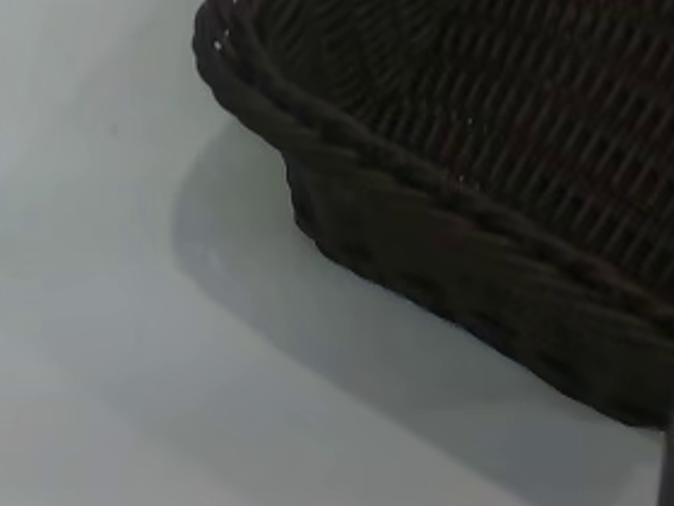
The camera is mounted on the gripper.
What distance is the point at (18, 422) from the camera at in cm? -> roughly 44.5 cm
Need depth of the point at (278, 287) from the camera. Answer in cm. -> roughly 47.4 cm
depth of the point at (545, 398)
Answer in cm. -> roughly 46.0 cm
